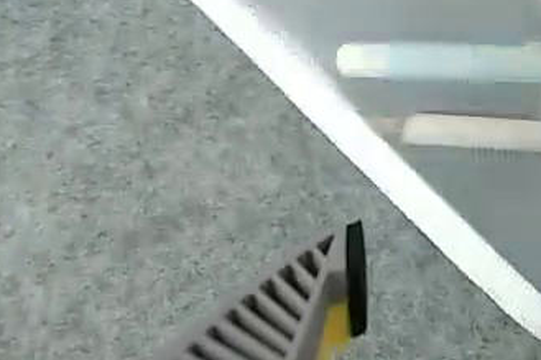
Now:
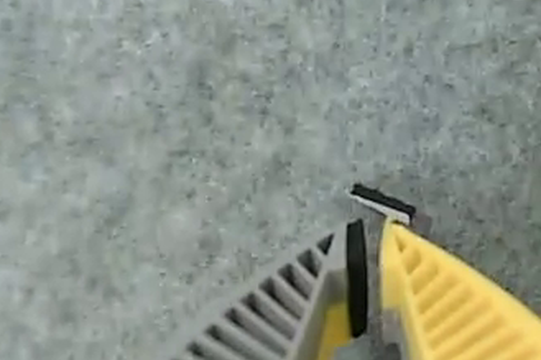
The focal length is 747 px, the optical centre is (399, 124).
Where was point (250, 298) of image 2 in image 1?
on the gripper
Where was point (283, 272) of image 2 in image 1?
on the gripper
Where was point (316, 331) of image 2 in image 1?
on the gripper
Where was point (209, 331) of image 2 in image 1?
on the gripper
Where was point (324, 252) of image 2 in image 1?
on the gripper
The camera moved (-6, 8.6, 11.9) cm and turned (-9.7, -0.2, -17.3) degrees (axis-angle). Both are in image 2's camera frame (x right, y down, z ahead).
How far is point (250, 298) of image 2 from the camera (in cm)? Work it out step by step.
Match in image 1: it moves with the camera, so can't triangulate
Depth by eye ≈ 10.7 cm
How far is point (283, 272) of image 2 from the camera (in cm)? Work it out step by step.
Match in image 1: it moves with the camera, so can't triangulate
Depth by eye ≈ 11.2 cm
